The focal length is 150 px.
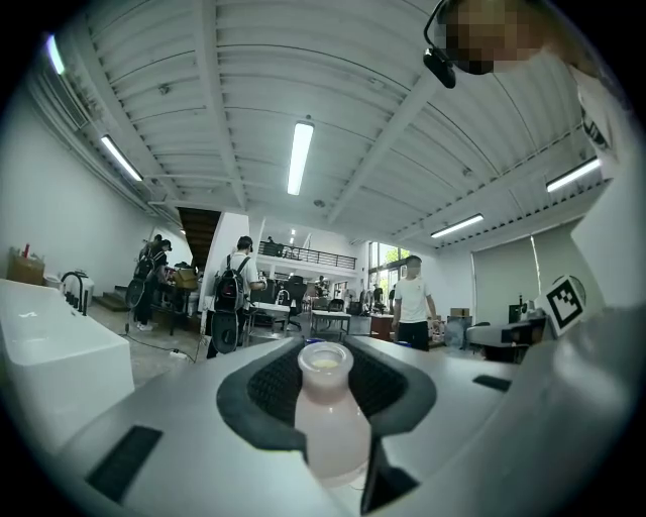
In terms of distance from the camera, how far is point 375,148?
1.60m

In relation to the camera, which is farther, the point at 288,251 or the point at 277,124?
the point at 288,251

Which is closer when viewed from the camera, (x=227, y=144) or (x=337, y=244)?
(x=227, y=144)

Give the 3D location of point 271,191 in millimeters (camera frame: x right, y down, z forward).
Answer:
(-1035, -1402, 2884)

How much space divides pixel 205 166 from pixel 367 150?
279.8 cm

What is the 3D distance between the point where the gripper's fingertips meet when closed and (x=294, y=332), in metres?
3.53

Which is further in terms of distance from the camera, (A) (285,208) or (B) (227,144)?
(A) (285,208)

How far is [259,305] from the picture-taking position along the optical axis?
9.537 ft

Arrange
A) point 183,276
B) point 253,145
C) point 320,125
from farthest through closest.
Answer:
1. point 183,276
2. point 253,145
3. point 320,125

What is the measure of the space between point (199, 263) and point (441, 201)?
6971mm

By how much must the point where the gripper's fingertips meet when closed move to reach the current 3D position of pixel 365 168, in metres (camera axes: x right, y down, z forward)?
(0.600, -1.319, 1.766)

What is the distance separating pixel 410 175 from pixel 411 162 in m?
0.27

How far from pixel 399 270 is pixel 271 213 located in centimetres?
511.2

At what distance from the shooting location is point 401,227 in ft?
12.01

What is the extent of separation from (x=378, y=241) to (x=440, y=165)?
2523mm

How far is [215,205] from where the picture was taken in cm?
302.0

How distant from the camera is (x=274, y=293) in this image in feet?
11.04

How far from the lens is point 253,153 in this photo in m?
1.97

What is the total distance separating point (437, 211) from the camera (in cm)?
270.3

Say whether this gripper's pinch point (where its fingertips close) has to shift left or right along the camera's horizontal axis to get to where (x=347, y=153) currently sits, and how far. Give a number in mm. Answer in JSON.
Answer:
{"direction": "right", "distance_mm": 356}

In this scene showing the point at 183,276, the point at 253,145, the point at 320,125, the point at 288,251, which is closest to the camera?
the point at 320,125

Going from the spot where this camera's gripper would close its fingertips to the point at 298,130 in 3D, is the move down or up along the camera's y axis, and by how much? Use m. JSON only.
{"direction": "up", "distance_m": 1.383}

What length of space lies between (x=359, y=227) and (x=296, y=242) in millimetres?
2577

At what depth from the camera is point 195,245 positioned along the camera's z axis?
4100mm

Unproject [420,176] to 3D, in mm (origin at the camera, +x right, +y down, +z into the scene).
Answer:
(1549, -1316, 1978)

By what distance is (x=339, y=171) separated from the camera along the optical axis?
2.21 meters

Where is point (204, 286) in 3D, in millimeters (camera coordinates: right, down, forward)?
(-2593, 586, 2870)
